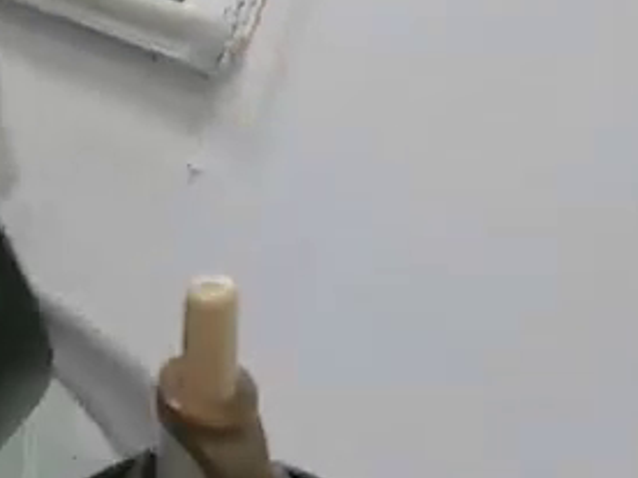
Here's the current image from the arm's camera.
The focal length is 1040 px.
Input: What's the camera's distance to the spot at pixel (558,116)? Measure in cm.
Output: 46.7
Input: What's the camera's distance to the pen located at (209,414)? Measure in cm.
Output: 11.7
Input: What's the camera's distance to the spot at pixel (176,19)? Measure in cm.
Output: 56.2
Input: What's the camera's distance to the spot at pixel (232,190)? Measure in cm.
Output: 55.4
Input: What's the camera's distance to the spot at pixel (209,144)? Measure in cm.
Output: 56.9
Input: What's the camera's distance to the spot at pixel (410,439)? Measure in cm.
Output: 47.1
